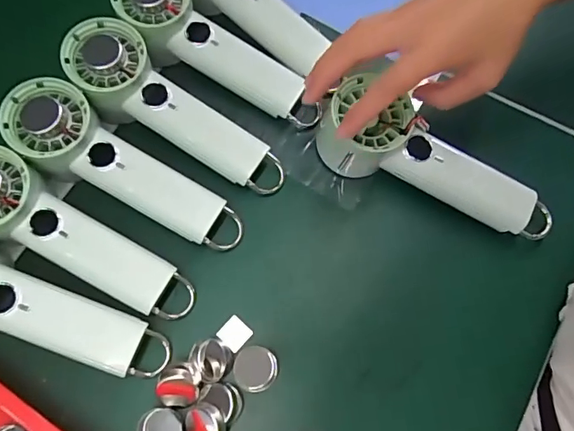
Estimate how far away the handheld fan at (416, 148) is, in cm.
37.3
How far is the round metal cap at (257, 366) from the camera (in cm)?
34.1
